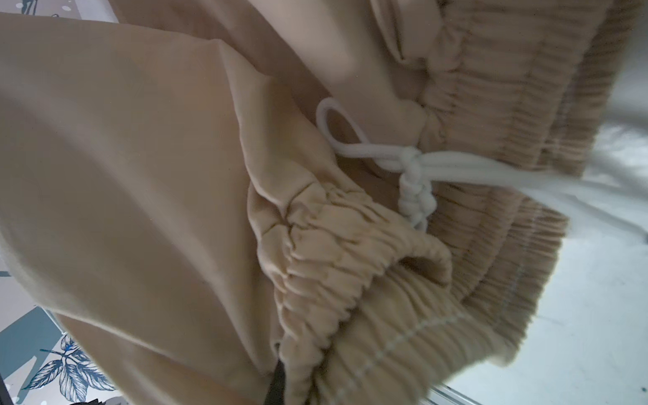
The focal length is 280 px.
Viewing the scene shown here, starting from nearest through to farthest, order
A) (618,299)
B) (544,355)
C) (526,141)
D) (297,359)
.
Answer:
(297,359) → (526,141) → (618,299) → (544,355)

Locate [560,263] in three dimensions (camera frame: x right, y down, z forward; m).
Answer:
(0.097, 0.024, 0.125)

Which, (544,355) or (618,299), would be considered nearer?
(618,299)

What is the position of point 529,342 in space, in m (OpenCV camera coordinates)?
(0.110, 0.071, 0.162)

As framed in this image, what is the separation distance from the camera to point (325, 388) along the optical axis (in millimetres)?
73

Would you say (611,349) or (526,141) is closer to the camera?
(526,141)

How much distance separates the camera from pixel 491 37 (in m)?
0.08

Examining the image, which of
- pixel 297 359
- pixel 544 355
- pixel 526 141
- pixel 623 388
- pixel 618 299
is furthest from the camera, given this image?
pixel 544 355

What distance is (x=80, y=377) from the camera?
0.63 m

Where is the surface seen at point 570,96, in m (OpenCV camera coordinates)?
(0.071, -0.029, 0.086)

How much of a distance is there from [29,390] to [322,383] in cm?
90.3

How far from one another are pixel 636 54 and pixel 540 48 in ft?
0.07

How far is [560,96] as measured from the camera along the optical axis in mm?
84

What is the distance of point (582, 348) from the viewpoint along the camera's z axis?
14.1 cm

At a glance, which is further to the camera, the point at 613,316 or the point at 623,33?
the point at 613,316

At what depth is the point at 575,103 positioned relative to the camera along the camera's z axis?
86mm

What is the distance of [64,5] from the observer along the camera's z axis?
569 mm

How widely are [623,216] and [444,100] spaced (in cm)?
6.7

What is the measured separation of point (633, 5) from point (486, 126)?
3.7 cm

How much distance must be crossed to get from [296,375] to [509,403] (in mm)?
211

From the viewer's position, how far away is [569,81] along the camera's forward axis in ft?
0.27

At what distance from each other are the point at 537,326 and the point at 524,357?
0.03 metres

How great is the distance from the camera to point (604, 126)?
89 millimetres
